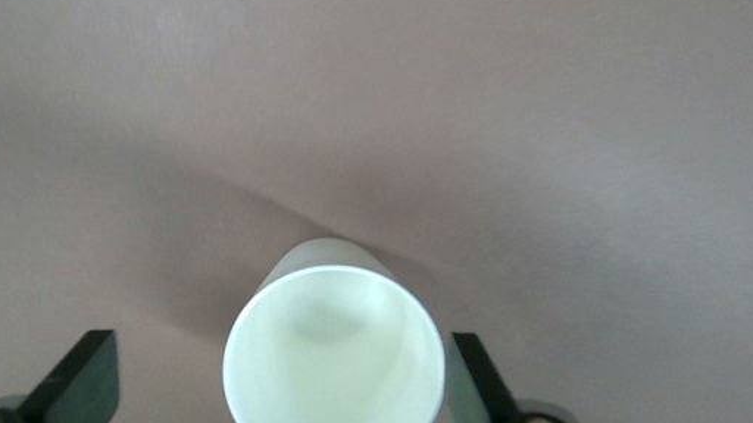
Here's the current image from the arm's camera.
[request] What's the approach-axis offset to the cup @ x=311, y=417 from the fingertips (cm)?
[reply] Estimated 5.4cm.
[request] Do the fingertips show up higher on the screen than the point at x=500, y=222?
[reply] No.
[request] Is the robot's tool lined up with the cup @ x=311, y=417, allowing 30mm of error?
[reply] no
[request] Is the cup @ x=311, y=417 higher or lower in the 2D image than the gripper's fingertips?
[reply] The cup @ x=311, y=417 is lower in the 2D image.
